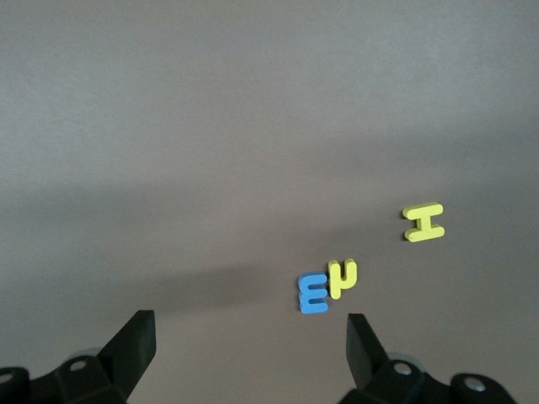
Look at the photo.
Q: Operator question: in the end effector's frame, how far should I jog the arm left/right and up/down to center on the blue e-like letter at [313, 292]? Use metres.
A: Right 0.046 m; down 0.024 m.
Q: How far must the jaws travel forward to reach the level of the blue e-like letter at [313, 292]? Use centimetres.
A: 11.8 cm.
